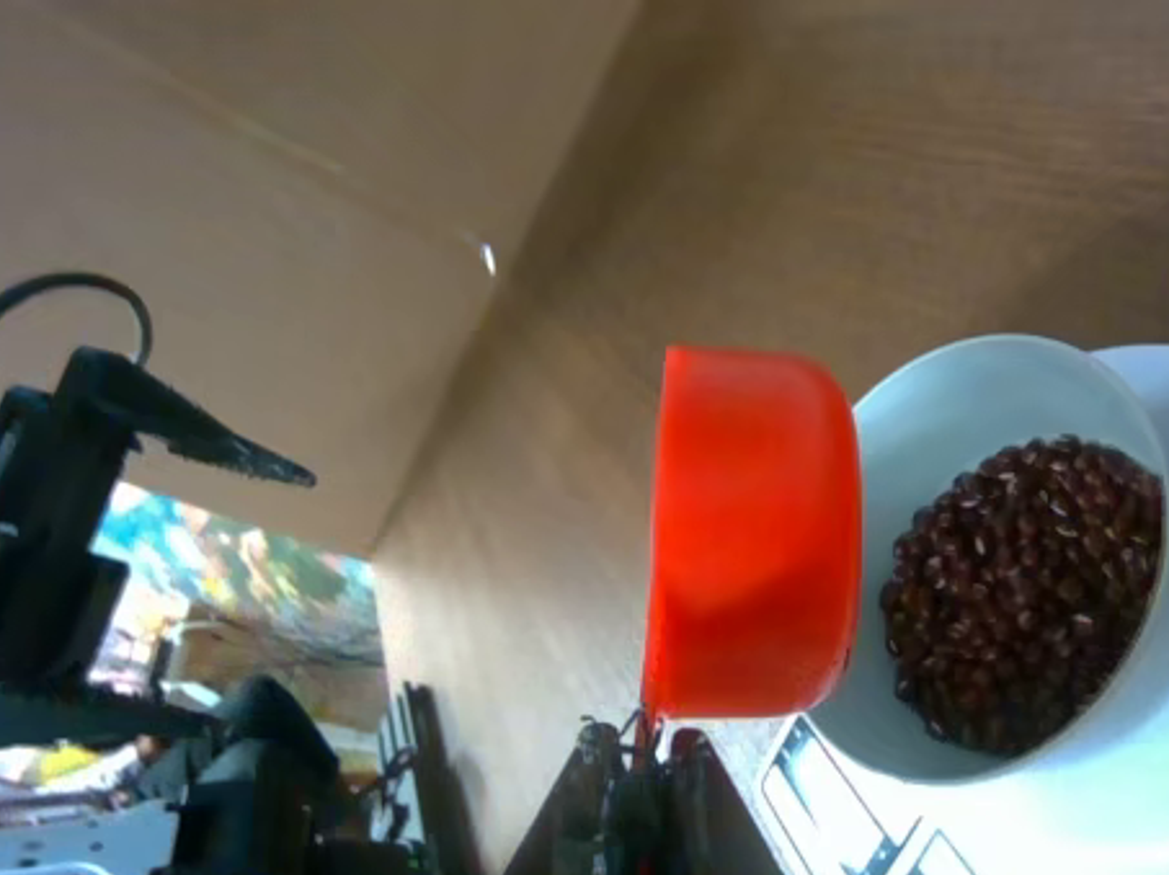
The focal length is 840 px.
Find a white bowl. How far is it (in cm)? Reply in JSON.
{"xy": [1002, 391], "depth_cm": 24.1}
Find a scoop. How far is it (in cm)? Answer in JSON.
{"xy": [754, 584], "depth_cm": 9.3}
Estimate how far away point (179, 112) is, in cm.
79.3
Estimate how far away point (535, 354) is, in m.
0.780
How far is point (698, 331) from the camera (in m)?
0.544
